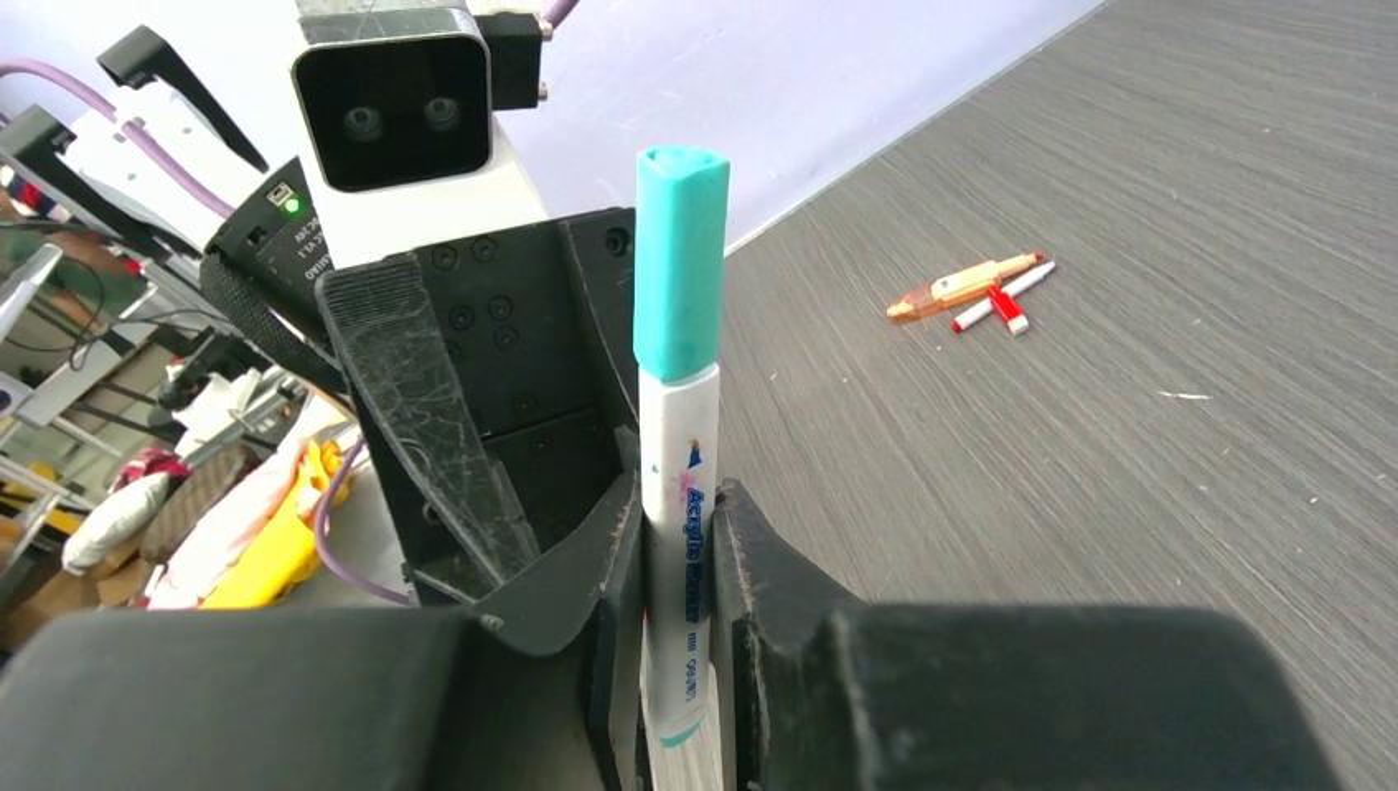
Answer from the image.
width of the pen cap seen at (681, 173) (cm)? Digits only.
1.1
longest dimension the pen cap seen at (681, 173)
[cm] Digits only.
3.1
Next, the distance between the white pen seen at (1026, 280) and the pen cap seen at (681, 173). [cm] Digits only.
48.3
